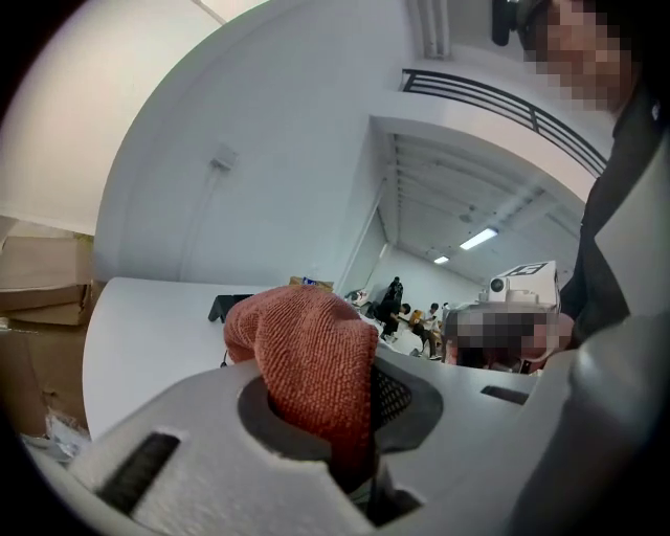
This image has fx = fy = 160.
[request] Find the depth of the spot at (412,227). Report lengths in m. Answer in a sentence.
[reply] From the lens, the spot at (412,227) is about 3.62 m away.
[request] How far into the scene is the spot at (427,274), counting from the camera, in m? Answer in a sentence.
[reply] Along the camera's viewing axis, the spot at (427,274) is 4.77 m out.
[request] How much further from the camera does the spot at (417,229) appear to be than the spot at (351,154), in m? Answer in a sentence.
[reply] The spot at (417,229) is farther from the camera than the spot at (351,154) by 2.44 m.
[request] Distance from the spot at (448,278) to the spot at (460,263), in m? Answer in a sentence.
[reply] The distance separating the spot at (460,263) and the spot at (448,278) is roughly 0.74 m.
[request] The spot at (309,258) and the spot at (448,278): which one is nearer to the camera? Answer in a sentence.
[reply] For the spot at (309,258) versus the spot at (448,278), closer to the camera is the spot at (309,258).
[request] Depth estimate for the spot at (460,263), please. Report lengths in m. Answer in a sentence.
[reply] From where the picture was taken, the spot at (460,263) is about 4.05 m away.
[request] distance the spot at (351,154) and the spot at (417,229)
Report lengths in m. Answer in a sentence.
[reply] From the spot at (351,154) to the spot at (417,229) it is 3.09 m.
